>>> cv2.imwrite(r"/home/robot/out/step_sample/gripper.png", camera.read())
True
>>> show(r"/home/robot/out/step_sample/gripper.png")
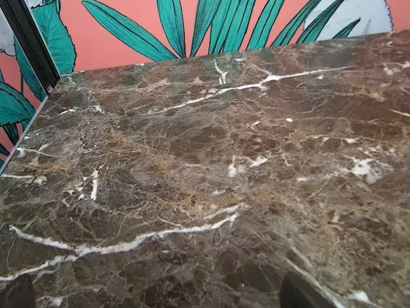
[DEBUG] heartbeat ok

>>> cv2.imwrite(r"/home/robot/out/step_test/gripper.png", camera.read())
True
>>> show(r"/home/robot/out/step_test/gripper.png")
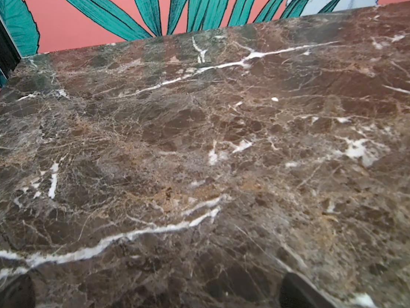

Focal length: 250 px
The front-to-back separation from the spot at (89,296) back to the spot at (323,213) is four centimetres.
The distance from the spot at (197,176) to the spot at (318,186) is nine centimetres.
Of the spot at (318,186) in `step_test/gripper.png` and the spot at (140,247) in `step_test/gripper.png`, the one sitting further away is the spot at (318,186) in `step_test/gripper.png`.
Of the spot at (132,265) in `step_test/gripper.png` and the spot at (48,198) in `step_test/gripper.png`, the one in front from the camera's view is the spot at (132,265) in `step_test/gripper.png`.
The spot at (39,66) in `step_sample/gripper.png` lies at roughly forty-one centimetres from the camera.
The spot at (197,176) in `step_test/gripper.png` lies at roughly twenty-one centimetres from the camera.
